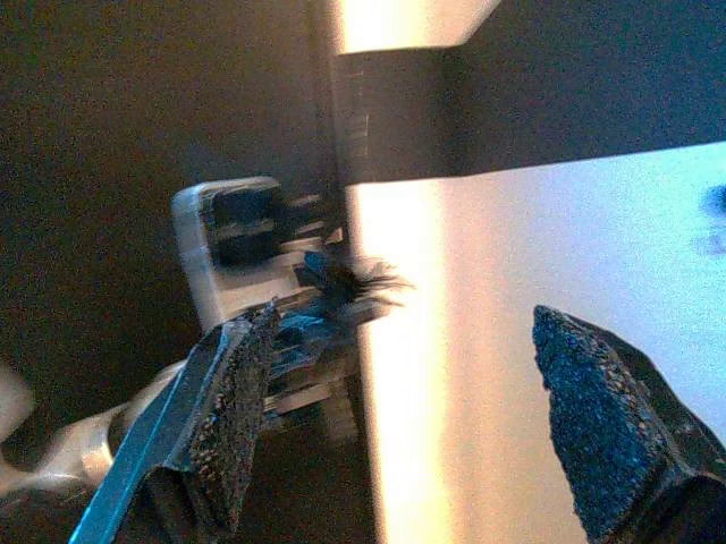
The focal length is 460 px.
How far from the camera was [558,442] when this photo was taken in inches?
3.79

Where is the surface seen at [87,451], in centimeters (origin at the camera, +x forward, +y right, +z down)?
(30.1, -18.3, 12.4)

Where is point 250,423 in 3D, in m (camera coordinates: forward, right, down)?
(0.092, -0.023, 0.032)

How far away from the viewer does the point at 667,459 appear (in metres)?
0.069

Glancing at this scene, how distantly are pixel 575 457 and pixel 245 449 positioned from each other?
0.065 metres

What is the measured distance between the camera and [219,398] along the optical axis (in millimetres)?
80

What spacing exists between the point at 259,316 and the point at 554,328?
0.068 metres

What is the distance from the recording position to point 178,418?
7.5cm

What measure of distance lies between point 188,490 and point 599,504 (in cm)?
6.9

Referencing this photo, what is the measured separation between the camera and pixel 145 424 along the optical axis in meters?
0.074

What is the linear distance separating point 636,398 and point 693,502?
0.016 m

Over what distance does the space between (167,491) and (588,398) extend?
7.5 centimetres

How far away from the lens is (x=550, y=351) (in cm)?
10.5

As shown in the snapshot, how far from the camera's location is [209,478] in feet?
0.230

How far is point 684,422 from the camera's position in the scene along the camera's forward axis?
7.3 cm

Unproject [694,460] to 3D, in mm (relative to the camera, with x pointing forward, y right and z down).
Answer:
(68, 49, 29)

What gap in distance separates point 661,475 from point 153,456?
0.078 metres

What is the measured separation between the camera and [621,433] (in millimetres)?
77
